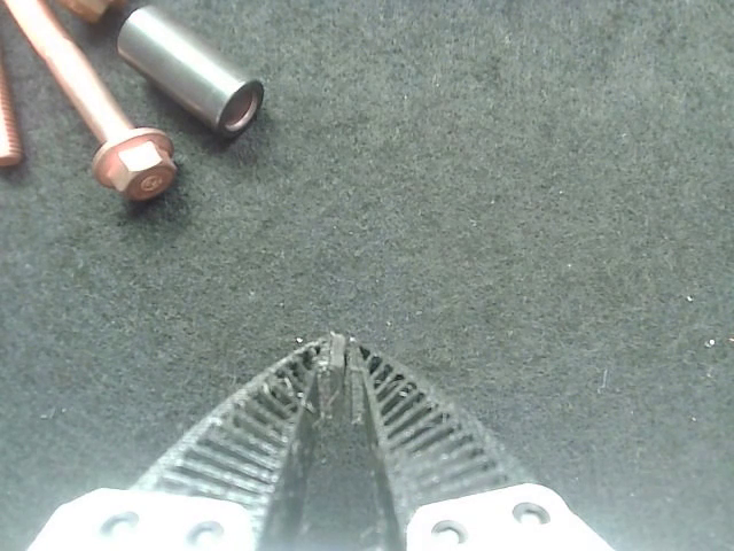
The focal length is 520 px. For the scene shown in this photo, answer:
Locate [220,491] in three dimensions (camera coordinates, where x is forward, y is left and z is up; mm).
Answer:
(84, 26, -35)

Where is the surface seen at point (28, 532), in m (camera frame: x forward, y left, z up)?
(0.133, 0.092, -0.066)

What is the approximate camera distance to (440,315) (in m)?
0.139

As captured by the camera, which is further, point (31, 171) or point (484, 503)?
point (31, 171)

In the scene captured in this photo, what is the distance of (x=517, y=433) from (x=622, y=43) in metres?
0.112

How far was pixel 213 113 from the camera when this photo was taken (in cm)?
13.2

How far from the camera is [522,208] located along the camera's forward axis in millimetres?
142

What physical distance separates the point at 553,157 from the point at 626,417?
7.2 cm

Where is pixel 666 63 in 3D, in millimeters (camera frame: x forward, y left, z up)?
(146, -81, 60)

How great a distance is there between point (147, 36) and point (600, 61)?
0.399 feet

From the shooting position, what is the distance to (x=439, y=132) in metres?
0.144

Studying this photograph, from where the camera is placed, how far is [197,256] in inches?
5.51

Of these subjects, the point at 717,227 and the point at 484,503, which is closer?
the point at 484,503

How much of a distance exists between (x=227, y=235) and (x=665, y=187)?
0.120 meters

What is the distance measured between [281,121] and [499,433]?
4.06 inches

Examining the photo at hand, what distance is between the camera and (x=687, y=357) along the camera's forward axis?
0.452 ft

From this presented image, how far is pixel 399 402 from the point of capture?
10.5cm

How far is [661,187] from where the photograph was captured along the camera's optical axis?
14.2cm

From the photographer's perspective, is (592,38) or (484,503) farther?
(592,38)

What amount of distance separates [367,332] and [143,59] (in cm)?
9.1

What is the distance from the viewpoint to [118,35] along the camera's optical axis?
0.146 m
